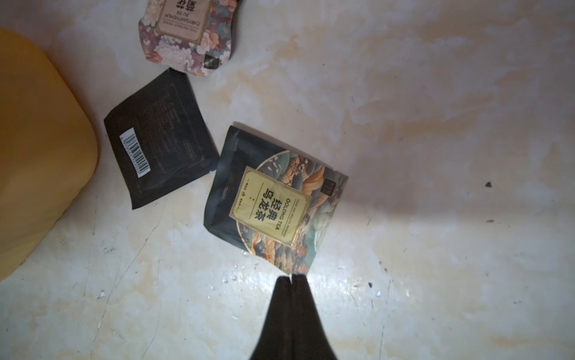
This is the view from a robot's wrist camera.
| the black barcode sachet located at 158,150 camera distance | 16.4 cm. |
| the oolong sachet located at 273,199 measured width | 9.1 cm. |
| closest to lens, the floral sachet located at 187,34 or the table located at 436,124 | The table. |
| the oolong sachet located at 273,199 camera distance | 14.6 cm. |
